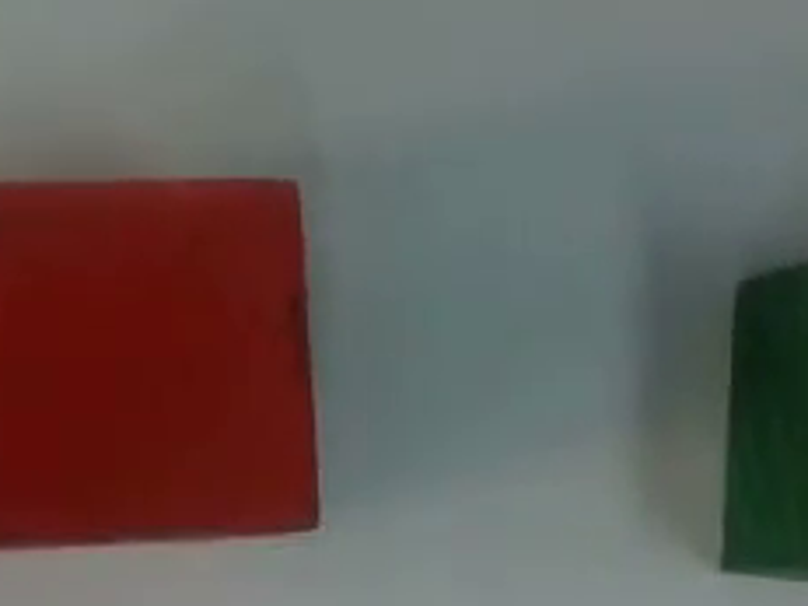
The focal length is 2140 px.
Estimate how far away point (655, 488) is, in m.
0.350
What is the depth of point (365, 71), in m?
0.349
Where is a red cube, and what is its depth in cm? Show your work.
Location: (110, 327)
Edge pixels: (107, 183), (124, 536)
Apparent size = sqrt((124 - 107)**2 + (536 - 183)**2) = 353 px
True size ~ 4.8 cm
Depth = focal length * true size / apparent size = 2140 * 4.8 / 353 = 29.1 cm
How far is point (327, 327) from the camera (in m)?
0.343
